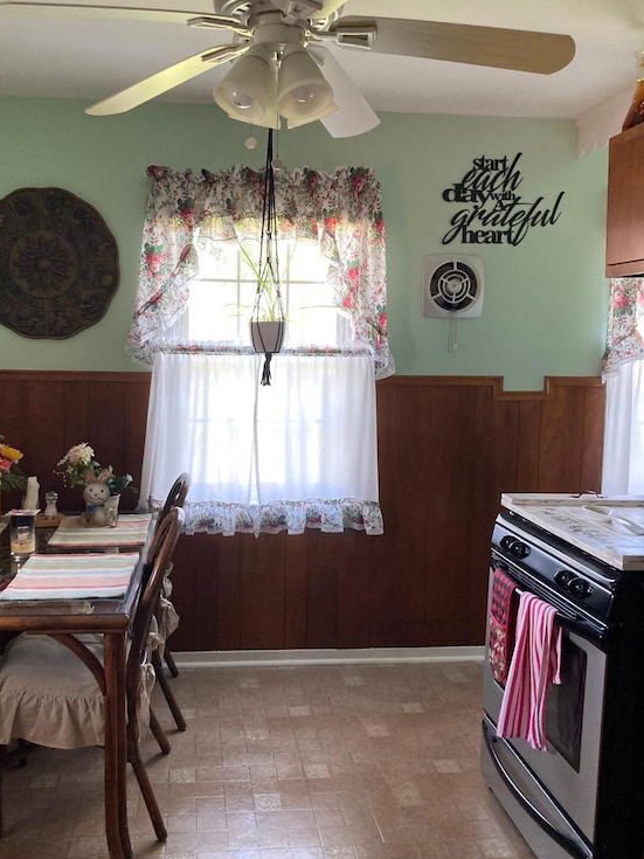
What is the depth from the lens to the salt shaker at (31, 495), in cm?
305.9
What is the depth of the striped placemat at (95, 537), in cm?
287.7
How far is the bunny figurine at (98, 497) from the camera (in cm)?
300.4
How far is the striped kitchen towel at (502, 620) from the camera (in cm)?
231.2
